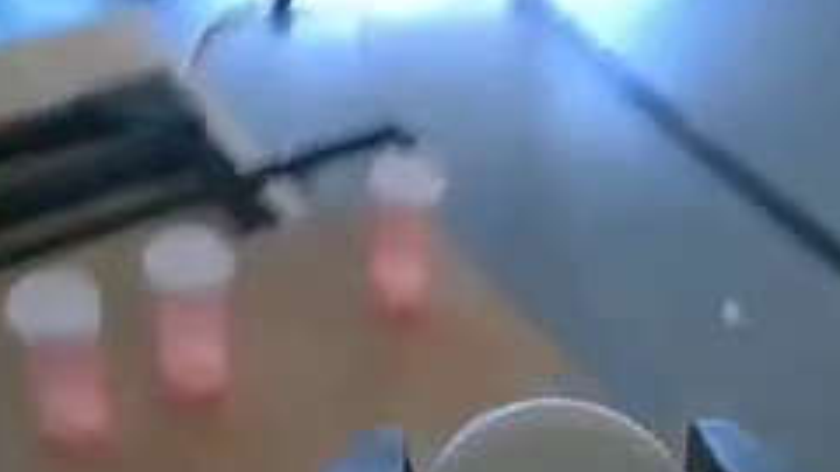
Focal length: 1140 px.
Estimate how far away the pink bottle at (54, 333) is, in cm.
45.2
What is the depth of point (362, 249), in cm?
48.5
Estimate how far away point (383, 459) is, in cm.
9.5
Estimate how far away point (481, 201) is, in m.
1.787
